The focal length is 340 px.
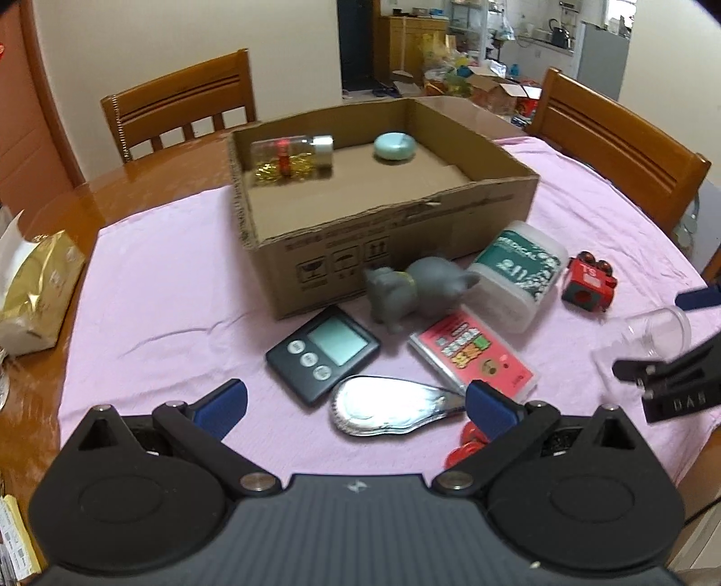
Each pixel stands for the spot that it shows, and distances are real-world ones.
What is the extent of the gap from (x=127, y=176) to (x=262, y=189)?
1.091 ft

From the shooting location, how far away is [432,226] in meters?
0.246

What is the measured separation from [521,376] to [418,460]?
92mm

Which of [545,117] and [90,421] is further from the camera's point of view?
[545,117]

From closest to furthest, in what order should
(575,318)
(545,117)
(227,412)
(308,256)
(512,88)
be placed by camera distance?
(227,412) < (308,256) < (575,318) < (545,117) < (512,88)

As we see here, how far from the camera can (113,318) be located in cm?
26.2

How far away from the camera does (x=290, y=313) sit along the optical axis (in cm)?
25.4

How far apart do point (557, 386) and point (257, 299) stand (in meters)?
0.247

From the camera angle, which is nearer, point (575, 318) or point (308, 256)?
point (308, 256)

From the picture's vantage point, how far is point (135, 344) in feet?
0.798

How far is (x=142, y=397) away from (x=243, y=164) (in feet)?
0.985

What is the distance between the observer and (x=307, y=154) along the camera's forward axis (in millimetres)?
346

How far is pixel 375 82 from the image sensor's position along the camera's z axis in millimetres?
3286

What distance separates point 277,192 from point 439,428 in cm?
28.9

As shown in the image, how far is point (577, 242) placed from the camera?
12.21 inches

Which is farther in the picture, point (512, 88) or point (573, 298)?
point (512, 88)

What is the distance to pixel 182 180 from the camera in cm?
42.1

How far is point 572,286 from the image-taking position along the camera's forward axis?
0.249 metres

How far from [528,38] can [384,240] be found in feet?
16.818

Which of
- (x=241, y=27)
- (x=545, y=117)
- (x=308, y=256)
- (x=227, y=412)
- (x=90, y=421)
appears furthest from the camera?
(x=241, y=27)

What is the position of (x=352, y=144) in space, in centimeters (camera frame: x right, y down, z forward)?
(-0.6, -21.8, 42.4)

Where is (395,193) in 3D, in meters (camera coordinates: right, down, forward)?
(0.041, -0.115, 0.338)

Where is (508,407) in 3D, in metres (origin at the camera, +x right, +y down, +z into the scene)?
(0.051, 0.035, 0.102)
